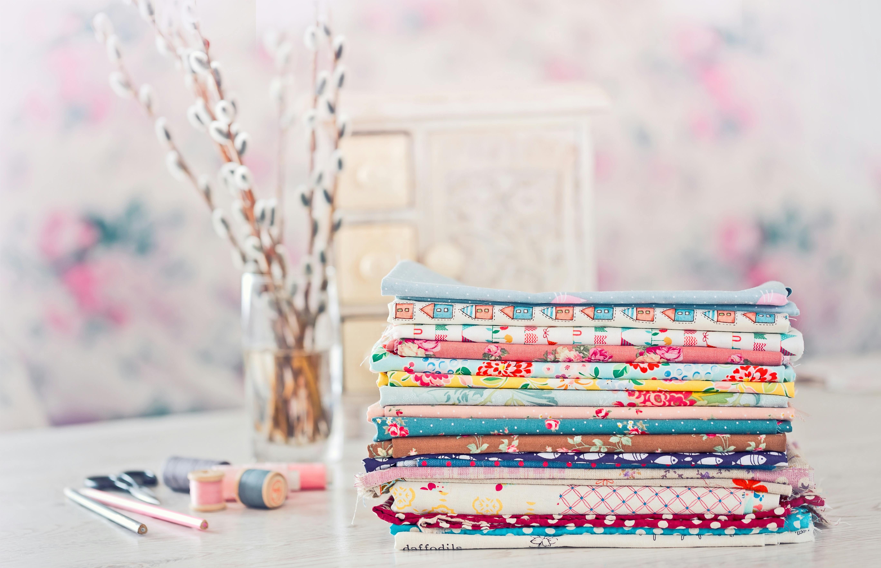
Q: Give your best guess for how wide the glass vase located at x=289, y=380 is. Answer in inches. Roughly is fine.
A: Measured across, the glass vase located at x=289, y=380 comes to 3 inches.
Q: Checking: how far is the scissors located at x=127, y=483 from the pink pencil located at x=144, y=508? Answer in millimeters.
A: Going straight from the scissors located at x=127, y=483 to the pink pencil located at x=144, y=508 covers 62 millimeters.
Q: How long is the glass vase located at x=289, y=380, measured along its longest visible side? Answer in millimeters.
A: The estimated length of the glass vase located at x=289, y=380 is 139 millimeters.
